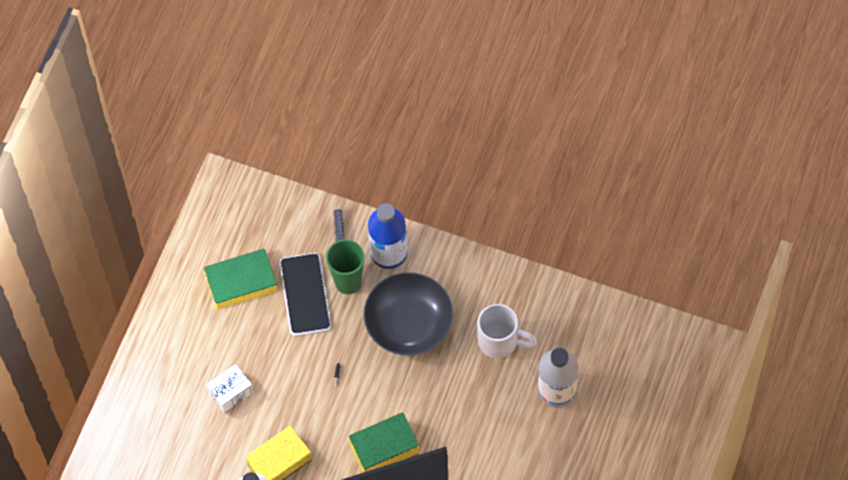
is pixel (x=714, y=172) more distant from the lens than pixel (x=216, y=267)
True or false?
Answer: True.
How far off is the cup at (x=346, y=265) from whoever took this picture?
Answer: Roughly 4.76 m.
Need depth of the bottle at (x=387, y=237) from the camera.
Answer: Roughly 4.67 m.
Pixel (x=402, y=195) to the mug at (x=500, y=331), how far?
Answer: Roughly 0.84 m.
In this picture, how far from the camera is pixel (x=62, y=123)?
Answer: Roughly 4.68 m.
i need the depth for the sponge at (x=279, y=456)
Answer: Roughly 4.60 m.
